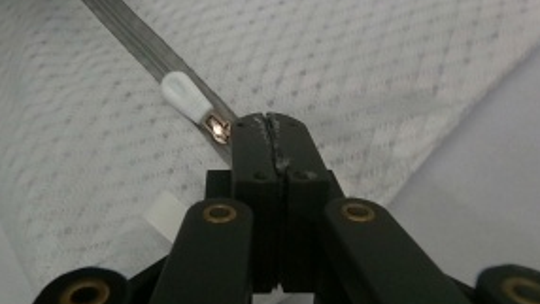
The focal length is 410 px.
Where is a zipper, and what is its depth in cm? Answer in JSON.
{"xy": [189, 95], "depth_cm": 14.0}
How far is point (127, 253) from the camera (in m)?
0.107
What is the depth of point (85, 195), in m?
0.135
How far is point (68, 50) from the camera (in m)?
0.164
